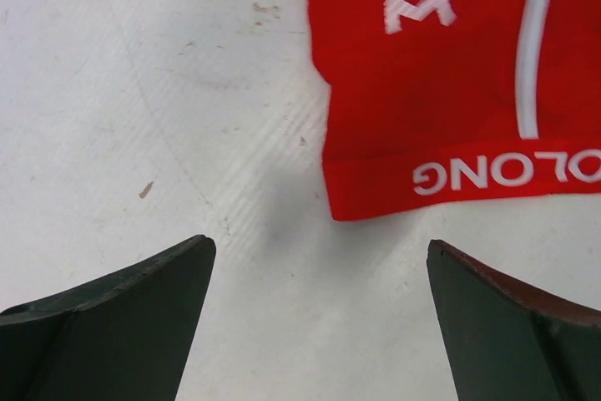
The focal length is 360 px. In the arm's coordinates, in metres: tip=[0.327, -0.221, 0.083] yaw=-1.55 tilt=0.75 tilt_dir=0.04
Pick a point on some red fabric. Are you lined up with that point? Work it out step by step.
Red fabric: pixel (435, 112)
Spot straight below the gripper: (325, 217)
Gap right in the image: about 0.062 m
Gap up in the image: about 0.063 m
Image right, in the arm's axes = (cos(yaw), sin(yaw)) = (cos(-1.55), sin(-1.55)) = (0.021, -1.000)
Image up, in the arm's axes = (-sin(yaw), cos(yaw)) = (1.000, 0.021)
Move = gap right * image right + gap up * image up = 0.062 * (0.021, -1.000) + 0.063 * (1.000, 0.021) = (0.064, -0.061) m
Target = tip + move = (0.327, -0.221) + (0.064, -0.061) = (0.391, -0.282) m
Length of the move = sqrt(0.064^2 + (-0.061)^2) = 0.088 m
Lined up (within 0.02 m)? 0.088 >= 0.02, so no
